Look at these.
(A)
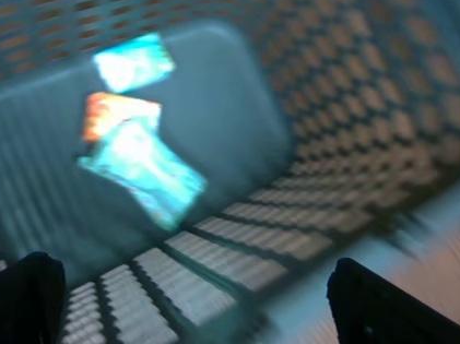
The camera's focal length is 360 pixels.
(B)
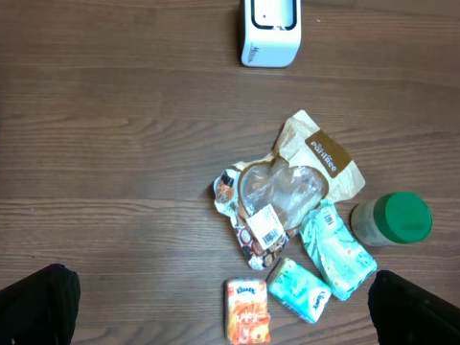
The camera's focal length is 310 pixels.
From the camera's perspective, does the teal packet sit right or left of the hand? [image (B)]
Right.
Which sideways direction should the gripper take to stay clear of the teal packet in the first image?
Right.
